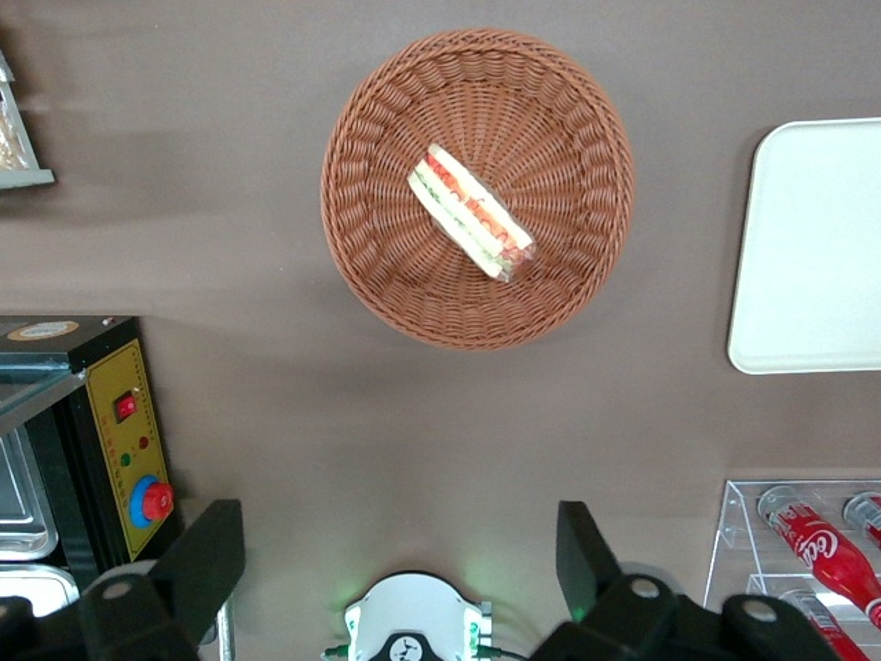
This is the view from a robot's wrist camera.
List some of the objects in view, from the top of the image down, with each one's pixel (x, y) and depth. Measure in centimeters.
- brown wicker basket: [518, 112], 51.1 cm
- wrapped sandwich: [460, 204], 47.1 cm
- white tray: [808, 291], 57.4 cm
- clear plastic bin: [748, 557], 69.2 cm
- red soda bottle: [833, 559], 54.6 cm

